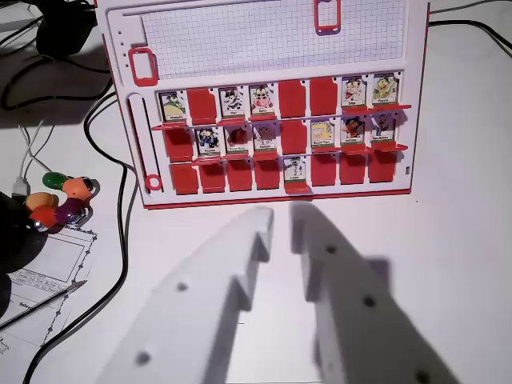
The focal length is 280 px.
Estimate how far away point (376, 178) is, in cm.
30.5
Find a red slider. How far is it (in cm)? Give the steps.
Location: (326, 17)
Edge pixels: (314, 17), (340, 17)
Apparent size = 340 - 314 = 26 px
Actual size ≈ 2.3 cm
Depth = focal length × actual size / apparent size = 280 × 2.3 / 26 = 24.8 cm
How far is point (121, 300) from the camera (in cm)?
28.8
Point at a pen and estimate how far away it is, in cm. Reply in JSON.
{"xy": [42, 304], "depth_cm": 29.0}
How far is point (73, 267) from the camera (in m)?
0.307
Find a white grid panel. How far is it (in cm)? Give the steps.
Location: (240, 37)
Edge pixels: (149, 46), (404, 22)
Apparent size = √((404 - 149)² + (46 - 22)²) = 256 px
Actual size ≈ 24.1 cm
Depth = focal length × actual size / apparent size = 280 × 24.1 / 256 = 26.4 cm
